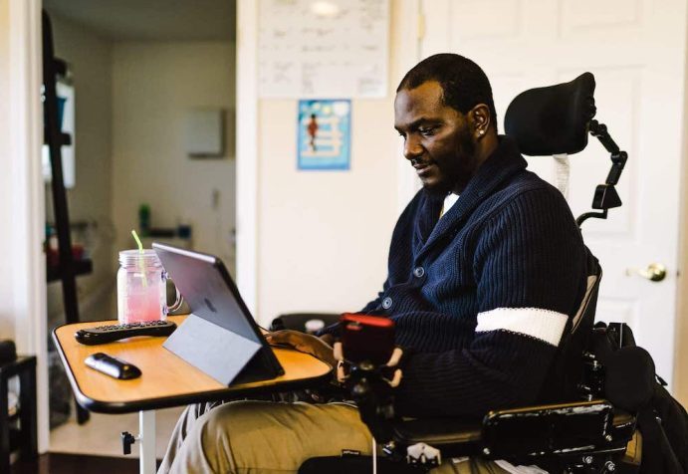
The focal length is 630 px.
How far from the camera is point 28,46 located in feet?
8.33

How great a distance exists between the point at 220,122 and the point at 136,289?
325cm

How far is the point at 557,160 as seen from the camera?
5.72ft

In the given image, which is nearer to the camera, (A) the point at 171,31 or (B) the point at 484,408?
(B) the point at 484,408

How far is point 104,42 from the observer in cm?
458

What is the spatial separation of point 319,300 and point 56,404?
148cm

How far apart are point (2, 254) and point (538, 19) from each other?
7.59 feet

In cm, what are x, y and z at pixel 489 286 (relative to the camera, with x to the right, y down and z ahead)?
(27, 9, 119)

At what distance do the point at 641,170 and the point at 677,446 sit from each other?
119 centimetres

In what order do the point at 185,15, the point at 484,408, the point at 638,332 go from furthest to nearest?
the point at 185,15 → the point at 638,332 → the point at 484,408

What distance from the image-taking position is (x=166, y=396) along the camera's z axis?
1.00m

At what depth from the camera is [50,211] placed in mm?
3707

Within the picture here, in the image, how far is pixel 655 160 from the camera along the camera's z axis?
7.31 ft

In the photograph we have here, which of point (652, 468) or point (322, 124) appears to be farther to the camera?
point (322, 124)

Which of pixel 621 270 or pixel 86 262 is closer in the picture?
pixel 621 270

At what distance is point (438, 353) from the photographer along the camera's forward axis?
1.25m

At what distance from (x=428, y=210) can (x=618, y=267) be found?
3.35ft

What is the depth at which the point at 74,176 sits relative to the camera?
4.17m

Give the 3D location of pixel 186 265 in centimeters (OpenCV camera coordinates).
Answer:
(-30, 5, 120)

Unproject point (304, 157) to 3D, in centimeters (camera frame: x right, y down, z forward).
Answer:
(-16, -32, 256)

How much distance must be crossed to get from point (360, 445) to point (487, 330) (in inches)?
13.5

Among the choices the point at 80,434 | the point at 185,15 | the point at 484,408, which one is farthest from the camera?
the point at 185,15

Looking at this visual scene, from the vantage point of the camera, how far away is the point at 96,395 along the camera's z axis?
3.33ft
